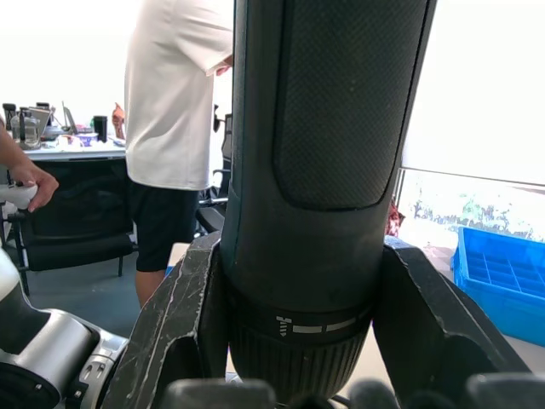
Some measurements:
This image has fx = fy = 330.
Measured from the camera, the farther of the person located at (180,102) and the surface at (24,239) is the surface at (24,239).
